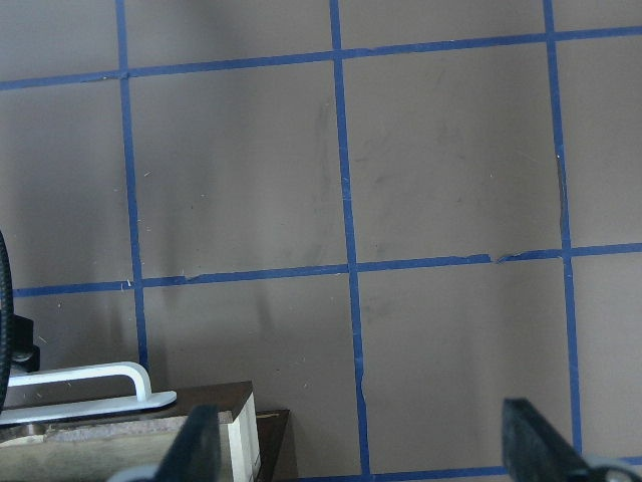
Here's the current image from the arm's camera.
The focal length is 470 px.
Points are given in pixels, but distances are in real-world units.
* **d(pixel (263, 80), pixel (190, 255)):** 214 mm
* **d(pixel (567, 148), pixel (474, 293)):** 191 mm
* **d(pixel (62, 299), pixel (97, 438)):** 205 mm
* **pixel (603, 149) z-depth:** 516 mm
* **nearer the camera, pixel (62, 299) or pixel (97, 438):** pixel (97, 438)
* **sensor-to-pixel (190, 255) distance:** 527 mm
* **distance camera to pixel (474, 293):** 521 mm
